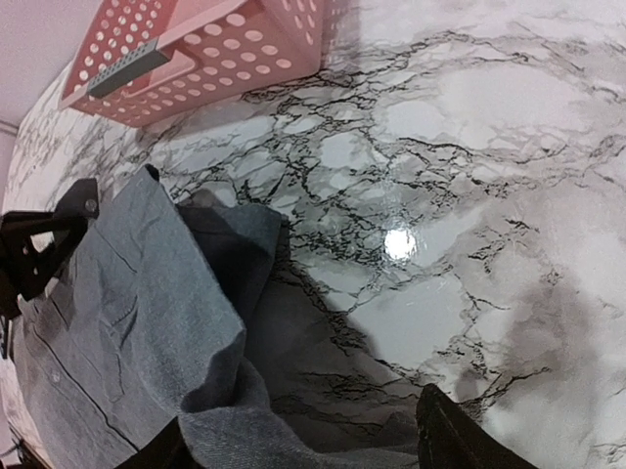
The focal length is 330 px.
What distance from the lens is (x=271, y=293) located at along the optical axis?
184mm

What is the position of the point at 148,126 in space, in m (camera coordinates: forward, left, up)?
(0.268, 0.151, 0.097)

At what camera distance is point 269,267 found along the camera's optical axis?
0.599 feet

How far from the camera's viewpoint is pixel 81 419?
0.210 m

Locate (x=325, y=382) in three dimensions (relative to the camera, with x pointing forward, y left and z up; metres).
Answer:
(0.162, -0.006, -0.078)

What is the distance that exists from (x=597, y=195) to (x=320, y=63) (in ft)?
0.576

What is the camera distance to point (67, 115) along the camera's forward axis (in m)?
0.388

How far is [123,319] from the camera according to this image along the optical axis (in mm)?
187

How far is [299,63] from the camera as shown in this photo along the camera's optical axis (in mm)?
177

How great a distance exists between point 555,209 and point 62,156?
1.743 feet

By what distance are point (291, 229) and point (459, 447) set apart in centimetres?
14.2

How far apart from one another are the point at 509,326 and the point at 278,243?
0.419ft

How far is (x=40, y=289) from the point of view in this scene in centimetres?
21.7

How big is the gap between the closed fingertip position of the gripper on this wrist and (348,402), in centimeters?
7.2

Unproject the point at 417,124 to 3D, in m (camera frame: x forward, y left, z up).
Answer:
(0.162, -0.053, 0.056)

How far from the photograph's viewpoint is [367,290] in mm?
161

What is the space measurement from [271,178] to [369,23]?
12.0 centimetres

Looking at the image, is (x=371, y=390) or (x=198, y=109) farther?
(x=198, y=109)

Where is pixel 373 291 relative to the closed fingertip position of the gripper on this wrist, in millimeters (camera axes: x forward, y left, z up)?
(66, -27, 24)

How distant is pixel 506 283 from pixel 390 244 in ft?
0.193

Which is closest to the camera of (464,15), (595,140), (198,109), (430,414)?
(430,414)

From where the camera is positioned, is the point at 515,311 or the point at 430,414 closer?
the point at 430,414

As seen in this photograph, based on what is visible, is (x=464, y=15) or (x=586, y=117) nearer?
(x=586, y=117)

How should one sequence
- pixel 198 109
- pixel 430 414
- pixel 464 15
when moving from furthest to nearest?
pixel 198 109
pixel 464 15
pixel 430 414

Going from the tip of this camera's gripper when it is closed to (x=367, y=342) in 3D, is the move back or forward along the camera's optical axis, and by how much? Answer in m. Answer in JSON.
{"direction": "forward", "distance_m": 0.063}

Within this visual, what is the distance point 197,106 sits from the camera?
0.232m

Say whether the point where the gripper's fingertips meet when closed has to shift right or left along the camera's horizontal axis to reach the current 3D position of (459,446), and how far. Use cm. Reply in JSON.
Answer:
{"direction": "right", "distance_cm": 3.2}
